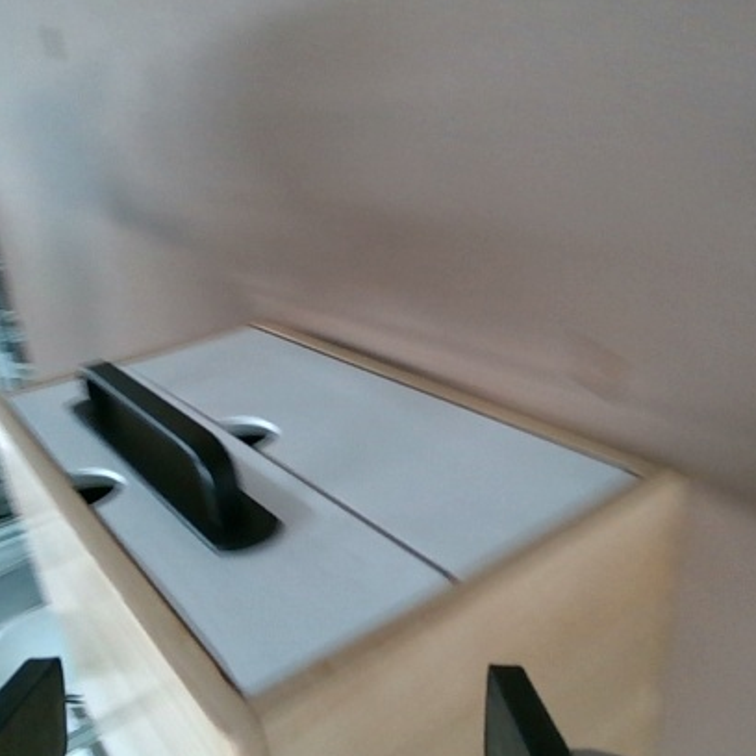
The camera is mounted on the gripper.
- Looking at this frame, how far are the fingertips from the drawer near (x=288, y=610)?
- around 6.3 cm
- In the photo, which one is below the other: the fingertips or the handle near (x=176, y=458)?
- the fingertips
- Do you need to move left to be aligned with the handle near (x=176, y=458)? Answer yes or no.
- yes
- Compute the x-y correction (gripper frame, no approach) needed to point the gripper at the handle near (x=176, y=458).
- left: 5.0 cm; up: 2.8 cm
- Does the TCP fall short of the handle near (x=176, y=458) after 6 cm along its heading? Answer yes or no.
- yes
